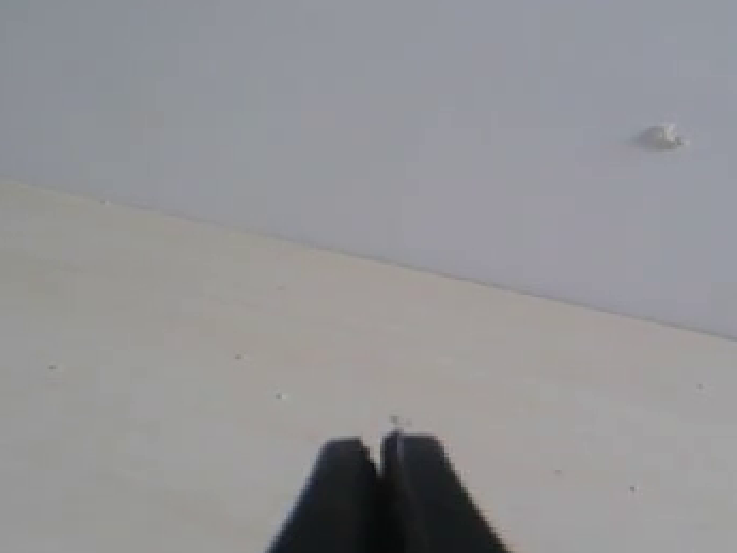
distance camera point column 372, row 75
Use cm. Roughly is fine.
63 cm

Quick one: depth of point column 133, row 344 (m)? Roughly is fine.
0.56 m

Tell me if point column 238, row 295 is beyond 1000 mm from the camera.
No

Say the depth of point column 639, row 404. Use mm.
604 mm

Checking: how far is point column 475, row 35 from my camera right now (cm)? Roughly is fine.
61 cm

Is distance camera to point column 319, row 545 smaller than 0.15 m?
Yes

